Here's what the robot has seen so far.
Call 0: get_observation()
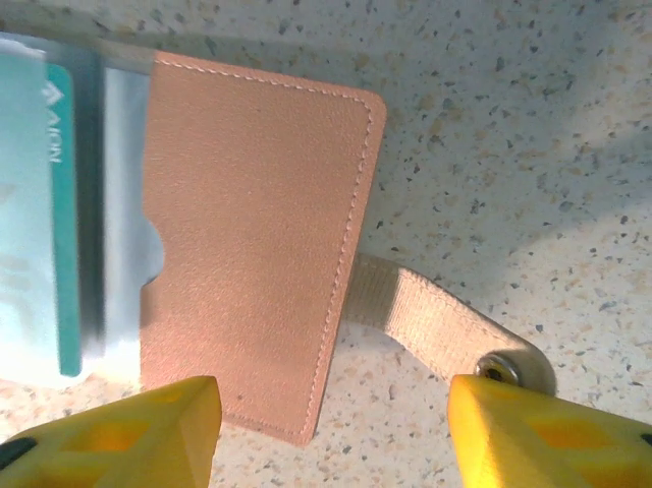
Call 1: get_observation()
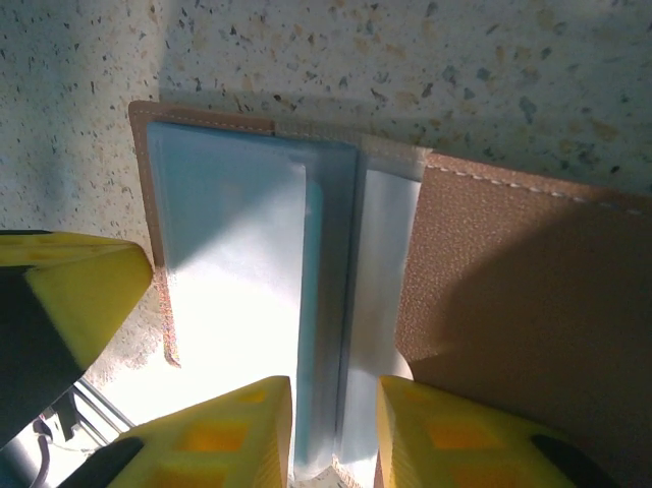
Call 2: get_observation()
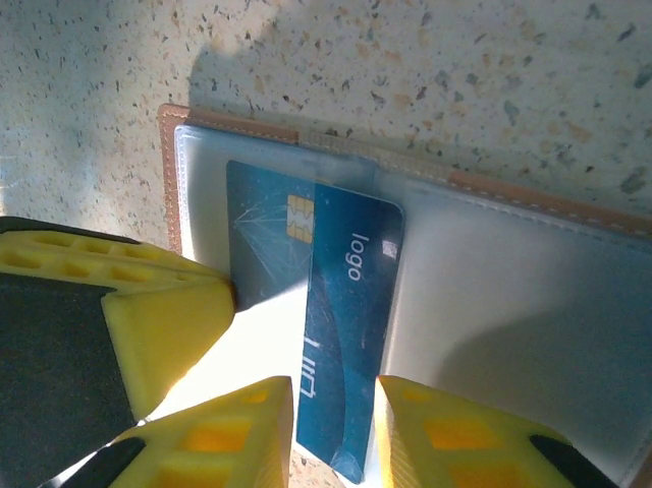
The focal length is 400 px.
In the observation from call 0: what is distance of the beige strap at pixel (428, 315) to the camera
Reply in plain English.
The beige strap at pixel (428, 315) sits about 4.0 inches away.
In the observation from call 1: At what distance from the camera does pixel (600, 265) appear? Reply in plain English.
2.3 inches from the camera.
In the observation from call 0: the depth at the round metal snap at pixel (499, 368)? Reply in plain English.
Approximately 3.2 inches.
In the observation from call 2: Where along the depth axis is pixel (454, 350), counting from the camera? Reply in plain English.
Approximately 3.6 inches.
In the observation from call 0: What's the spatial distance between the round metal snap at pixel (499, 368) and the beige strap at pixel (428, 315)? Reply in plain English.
Estimated: 0.9 inches.
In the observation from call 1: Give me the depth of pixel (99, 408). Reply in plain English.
Close to 10.4 inches.
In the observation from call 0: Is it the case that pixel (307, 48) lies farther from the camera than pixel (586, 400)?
nope
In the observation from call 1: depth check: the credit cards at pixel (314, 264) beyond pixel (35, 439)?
nope
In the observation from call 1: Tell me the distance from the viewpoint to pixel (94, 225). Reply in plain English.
7.0 inches.
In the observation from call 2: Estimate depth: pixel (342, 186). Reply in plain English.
3.9 inches.
